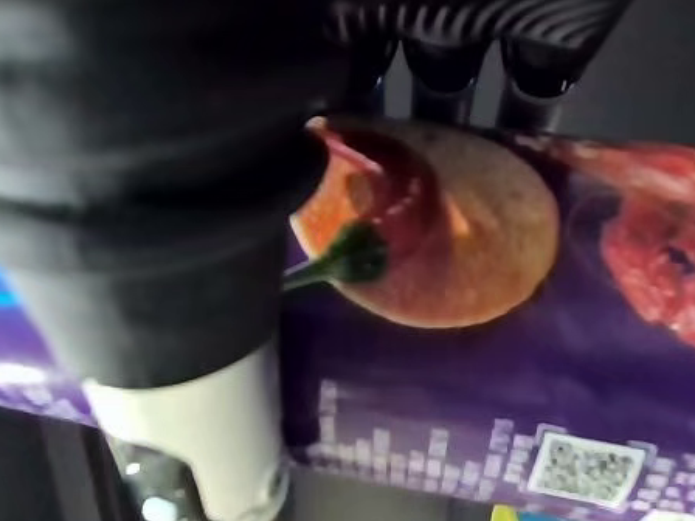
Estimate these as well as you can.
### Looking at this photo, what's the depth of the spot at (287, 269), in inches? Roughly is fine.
3 inches

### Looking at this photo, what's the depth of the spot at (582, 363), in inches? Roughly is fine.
3 inches

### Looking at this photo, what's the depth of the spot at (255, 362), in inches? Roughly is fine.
3 inches

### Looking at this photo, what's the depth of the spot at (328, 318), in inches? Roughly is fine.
3 inches

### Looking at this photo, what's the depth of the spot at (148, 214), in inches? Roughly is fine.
2 inches

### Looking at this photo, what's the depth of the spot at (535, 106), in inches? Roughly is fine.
5 inches

